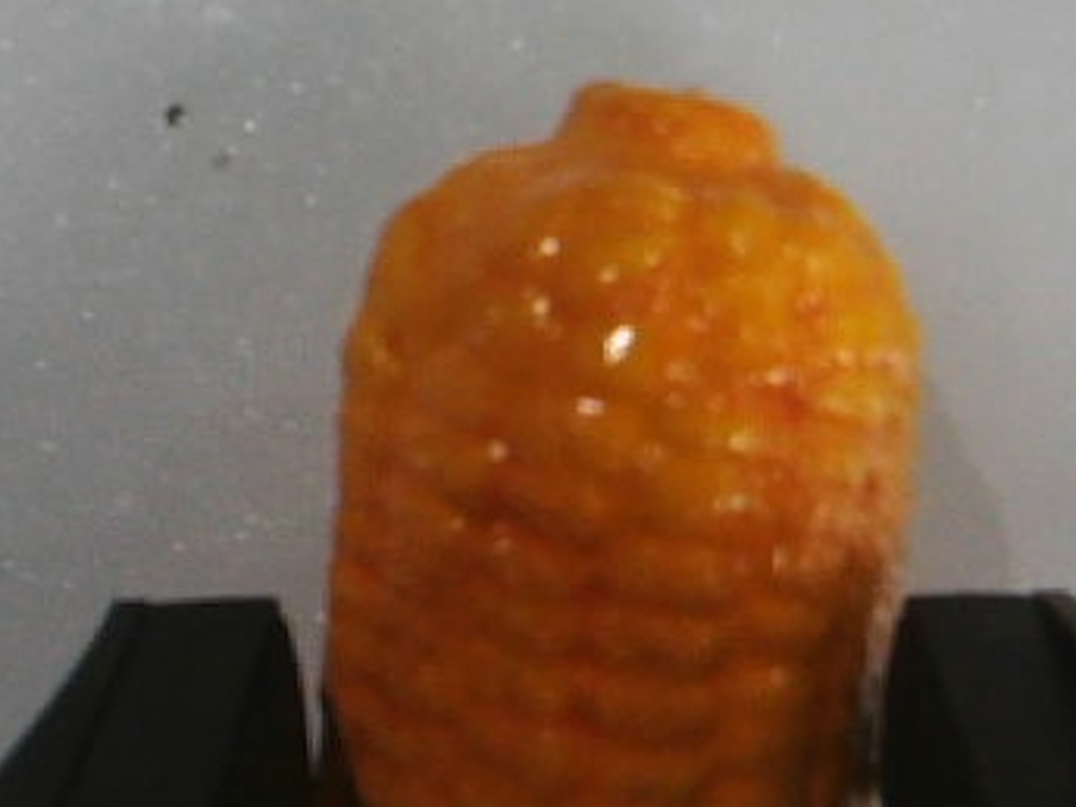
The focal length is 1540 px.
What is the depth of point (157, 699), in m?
0.10
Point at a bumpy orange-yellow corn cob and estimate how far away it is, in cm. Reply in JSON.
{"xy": [627, 423], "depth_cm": 9.8}
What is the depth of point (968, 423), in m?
0.15
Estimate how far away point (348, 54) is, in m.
0.15
